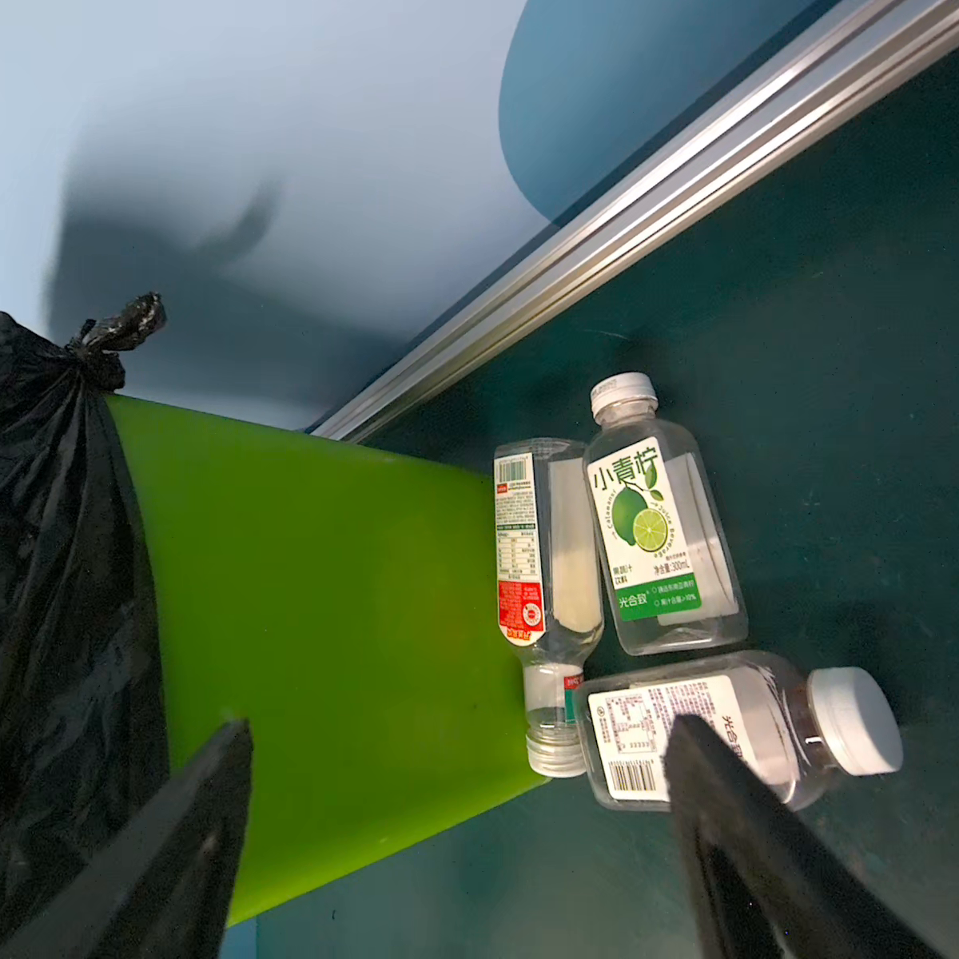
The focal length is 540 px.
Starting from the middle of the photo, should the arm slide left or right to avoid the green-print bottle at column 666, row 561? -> left
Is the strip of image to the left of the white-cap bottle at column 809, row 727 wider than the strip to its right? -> yes
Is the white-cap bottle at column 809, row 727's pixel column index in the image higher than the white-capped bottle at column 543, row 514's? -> yes
